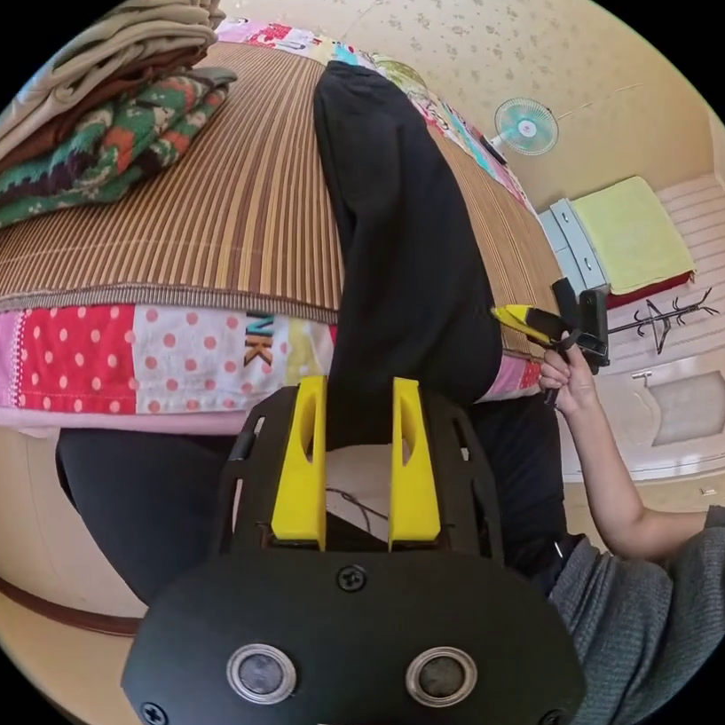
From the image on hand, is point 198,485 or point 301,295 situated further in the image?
point 301,295

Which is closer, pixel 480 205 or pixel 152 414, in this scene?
pixel 152 414

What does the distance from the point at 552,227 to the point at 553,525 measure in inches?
91.93

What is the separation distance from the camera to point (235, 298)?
166mm

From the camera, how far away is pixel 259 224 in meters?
0.192

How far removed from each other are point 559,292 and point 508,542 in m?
0.892

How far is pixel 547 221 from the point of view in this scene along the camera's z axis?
163.0 cm

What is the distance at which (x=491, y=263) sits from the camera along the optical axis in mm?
465

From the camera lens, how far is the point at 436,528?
5.7 cm

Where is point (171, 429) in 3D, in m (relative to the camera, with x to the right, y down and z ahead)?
(-0.143, 0.046, 0.149)

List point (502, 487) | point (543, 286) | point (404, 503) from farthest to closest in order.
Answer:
point (543, 286), point (502, 487), point (404, 503)

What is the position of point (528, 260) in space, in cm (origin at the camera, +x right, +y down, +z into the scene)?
(53.0, -33.9, 66.8)

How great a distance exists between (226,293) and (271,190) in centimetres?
13.0

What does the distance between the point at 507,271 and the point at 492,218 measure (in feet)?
0.683

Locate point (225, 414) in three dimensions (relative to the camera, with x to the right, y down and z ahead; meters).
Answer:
(-0.112, 0.041, 0.183)

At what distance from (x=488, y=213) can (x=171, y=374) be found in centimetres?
77.1

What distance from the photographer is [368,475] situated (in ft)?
2.855

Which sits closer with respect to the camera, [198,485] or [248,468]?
[248,468]

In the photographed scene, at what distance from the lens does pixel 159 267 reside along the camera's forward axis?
0.138 metres

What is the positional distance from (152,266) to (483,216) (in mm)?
681

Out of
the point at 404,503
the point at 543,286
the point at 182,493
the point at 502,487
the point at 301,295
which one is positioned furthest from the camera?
the point at 543,286

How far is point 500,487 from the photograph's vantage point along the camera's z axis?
41.1 cm

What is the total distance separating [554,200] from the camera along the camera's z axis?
5.097 feet
